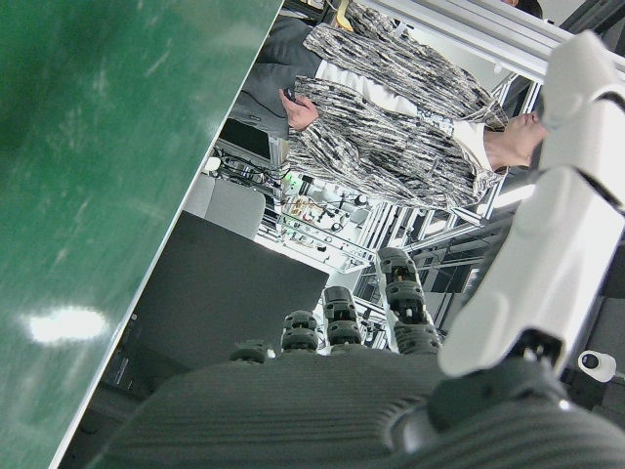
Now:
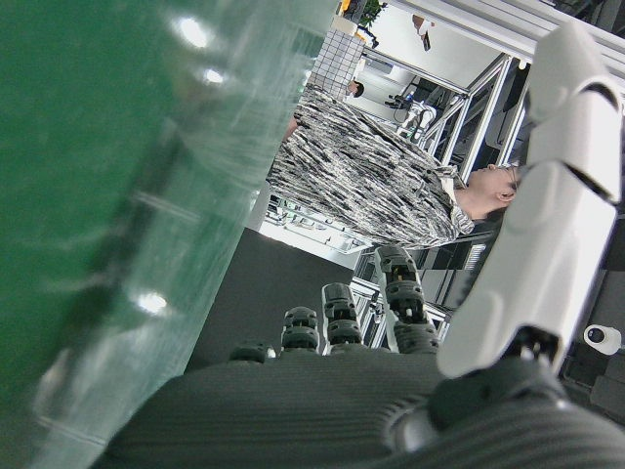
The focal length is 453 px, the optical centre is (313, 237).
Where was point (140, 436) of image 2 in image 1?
on the gripper
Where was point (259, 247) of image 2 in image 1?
[236, 247]
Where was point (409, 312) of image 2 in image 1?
on the gripper
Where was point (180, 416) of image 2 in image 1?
on the gripper
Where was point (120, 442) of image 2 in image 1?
on the gripper
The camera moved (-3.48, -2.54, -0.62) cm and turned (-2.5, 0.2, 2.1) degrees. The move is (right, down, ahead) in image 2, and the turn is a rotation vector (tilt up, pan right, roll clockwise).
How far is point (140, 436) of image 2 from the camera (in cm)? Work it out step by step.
Match in image 1: it moves with the camera, so can't triangulate
Depth ≈ 7.7 cm
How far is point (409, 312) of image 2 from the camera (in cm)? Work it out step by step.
Match in image 1: it moves with the camera, so can't triangulate
Depth ≈ 20.1 cm
